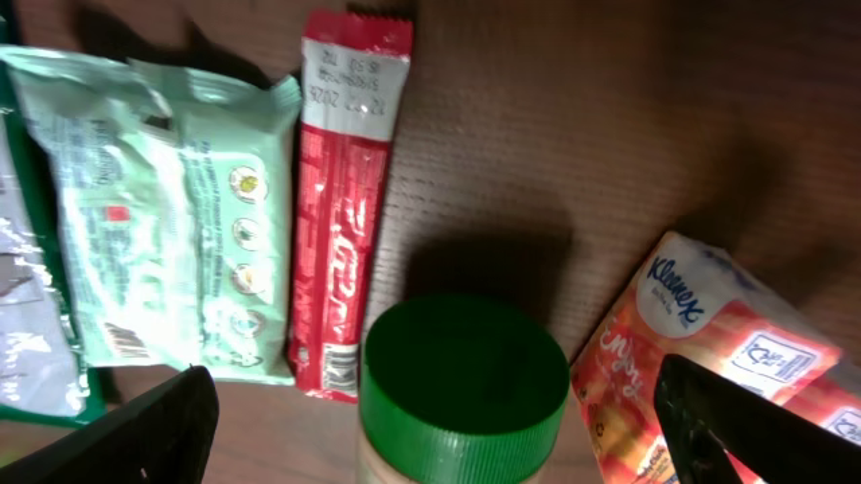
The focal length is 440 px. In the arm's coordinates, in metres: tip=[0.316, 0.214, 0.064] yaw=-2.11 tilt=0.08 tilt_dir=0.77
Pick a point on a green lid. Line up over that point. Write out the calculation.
Green lid: at (464, 365)
Going straight down, the gripper lands at: (442, 253)
Gap right in the image ≈ 0.009 m
Gap up in the image ≈ -0.019 m
Image right, in the arm's axes = (cos(yaw), sin(yaw)) = (cos(-2.11), sin(-2.11)) = (-0.513, -0.858)
Image up, in the arm's axes = (-sin(yaw), cos(yaw)) = (0.858, -0.513)
Move = gap right × image right + gap up × image up = 0.009 × (-0.513, -0.858) + (-0.019) × (0.858, -0.513) = (-0.021, 0.002) m
New position = tip + move = (0.316, 0.214) + (-0.021, 0.002) = (0.295, 0.216) m
Distance to move = √((-0.021)² + 0.002²) = 0.021 m
Lined up before the move (within 0.02 m)? 0.021 ≥ 0.02, so no
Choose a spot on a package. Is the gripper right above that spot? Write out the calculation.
Package: at (357, 46)
Going straight down, the gripper lands at: (442, 253)
Gap right in the image ≈ -0.026 m
Gap up in the image ≈ 0.071 m
Image right, in the arm's axes = (cos(yaw), sin(yaw)) = (cos(-2.11), sin(-2.11)) = (-0.513, -0.858)
Image up, in the arm's axes = (-sin(yaw), cos(yaw)) = (0.858, -0.513)
Move = gap right × image right + gap up × image up = -0.026 × (-0.513, -0.858) + 0.071 × (0.858, -0.513) = (0.074, -0.014) m
New position = tip + move = (0.316, 0.214) + (0.074, -0.014) = (0.390, 0.200) m
Distance to move = √(0.074² + (-0.014)²) = 0.075 m
Lined up (within 0.02 m)? 0.075 ≥ 0.02, so no
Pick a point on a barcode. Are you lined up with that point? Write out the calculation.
Barcode: at (339, 354)
Going straight down, the gripper lands at: (442, 253)
Gap right in the image ≈ -0.040 m
Gap up in the image ≈ -0.042 m
Image right, in the arm's axes = (cos(yaw), sin(yaw)) = (cos(-2.11), sin(-2.11)) = (-0.513, -0.858)
Image up, in the arm's axes = (-sin(yaw), cos(yaw)) = (0.858, -0.513)
Move = gap right × image right + gap up × image up = -0.040 × (-0.513, -0.858) + (-0.042) × (0.858, -0.513) = (-0.016, 0.056) m
New position = tip + move = (0.316, 0.214) + (-0.016, 0.056) = (0.300, 0.270) m
Distance to move = √((-0.016)² + 0.056²) = 0.058 m
Lined up (within 0.02 m)? 0.058 ≥ 0.02, so no
